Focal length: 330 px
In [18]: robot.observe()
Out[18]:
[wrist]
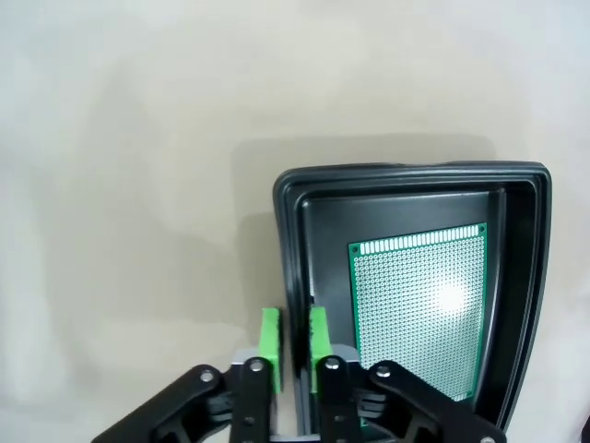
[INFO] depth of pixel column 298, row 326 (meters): 0.130
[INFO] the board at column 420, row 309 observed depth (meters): 0.169
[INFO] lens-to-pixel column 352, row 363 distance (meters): 0.105
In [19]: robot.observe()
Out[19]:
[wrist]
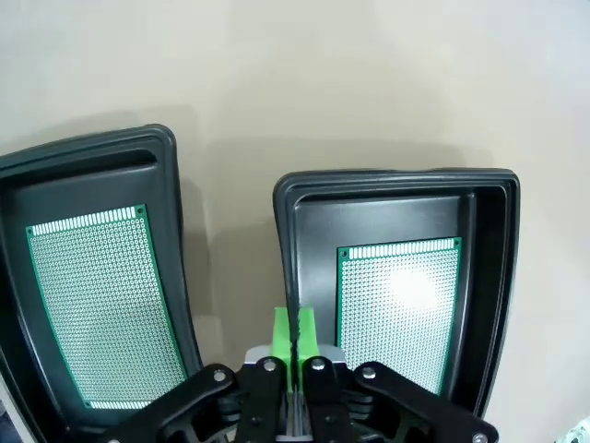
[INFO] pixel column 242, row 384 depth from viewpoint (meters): 0.094
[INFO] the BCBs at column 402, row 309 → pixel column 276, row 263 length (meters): 0.073
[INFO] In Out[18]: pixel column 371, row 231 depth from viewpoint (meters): 0.159
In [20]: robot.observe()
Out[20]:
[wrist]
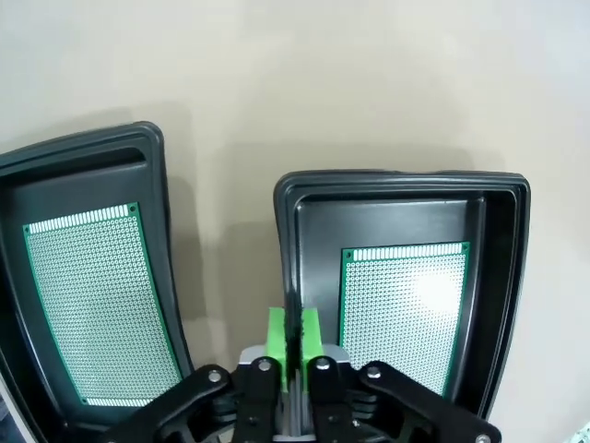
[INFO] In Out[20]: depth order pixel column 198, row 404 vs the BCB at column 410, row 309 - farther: BCB at column 410, row 309
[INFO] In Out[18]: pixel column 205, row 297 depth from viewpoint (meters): 0.161
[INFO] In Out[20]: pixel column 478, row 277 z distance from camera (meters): 0.174
